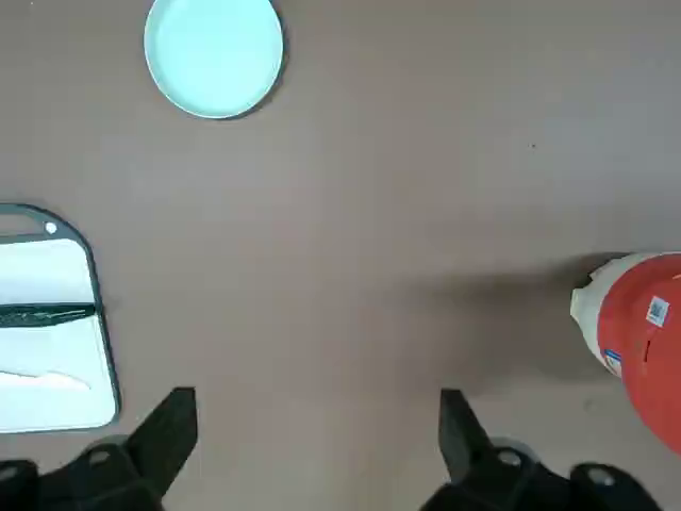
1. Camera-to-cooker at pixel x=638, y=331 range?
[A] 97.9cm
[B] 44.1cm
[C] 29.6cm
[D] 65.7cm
B
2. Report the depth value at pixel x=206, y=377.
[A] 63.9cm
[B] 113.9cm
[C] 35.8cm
A
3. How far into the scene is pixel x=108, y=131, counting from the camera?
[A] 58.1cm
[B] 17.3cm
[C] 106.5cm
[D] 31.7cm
A
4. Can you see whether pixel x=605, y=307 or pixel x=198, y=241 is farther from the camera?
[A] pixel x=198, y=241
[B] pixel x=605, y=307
A
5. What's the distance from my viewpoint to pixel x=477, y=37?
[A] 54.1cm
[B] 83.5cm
A
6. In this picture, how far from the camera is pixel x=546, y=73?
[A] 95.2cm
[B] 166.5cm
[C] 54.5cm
C
